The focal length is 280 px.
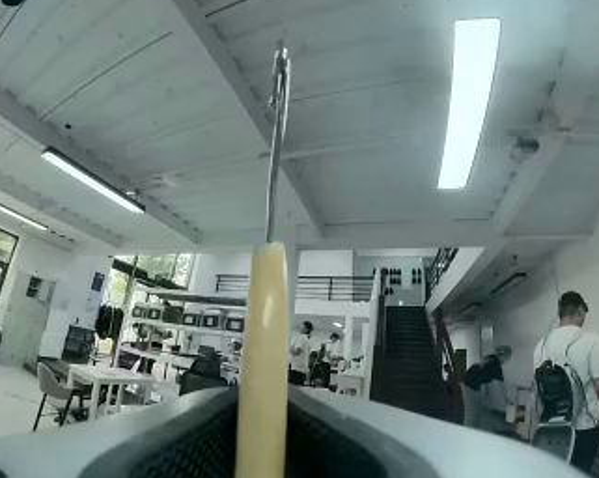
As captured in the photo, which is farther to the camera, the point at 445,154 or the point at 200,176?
the point at 200,176

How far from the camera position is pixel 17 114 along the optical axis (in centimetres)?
158.5

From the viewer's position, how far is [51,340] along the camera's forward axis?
4.118 metres

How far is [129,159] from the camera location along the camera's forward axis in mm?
2408

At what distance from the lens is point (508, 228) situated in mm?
2725

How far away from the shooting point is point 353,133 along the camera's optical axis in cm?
198.6

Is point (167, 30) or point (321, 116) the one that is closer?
point (167, 30)

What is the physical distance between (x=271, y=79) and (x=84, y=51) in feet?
4.043

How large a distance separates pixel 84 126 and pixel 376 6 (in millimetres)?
2363

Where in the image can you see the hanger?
[265,432]

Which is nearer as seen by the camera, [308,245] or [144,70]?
[144,70]

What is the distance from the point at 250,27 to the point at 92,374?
3.148m

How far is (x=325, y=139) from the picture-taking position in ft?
6.802

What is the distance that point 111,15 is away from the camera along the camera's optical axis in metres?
1.128

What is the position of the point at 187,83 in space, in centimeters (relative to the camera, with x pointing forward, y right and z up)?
(161.0, -70.2, 102.2)

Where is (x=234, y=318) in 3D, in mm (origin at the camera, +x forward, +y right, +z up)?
(2913, -699, -862)

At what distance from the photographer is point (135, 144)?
2.199 meters

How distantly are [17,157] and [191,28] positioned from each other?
2.939 metres
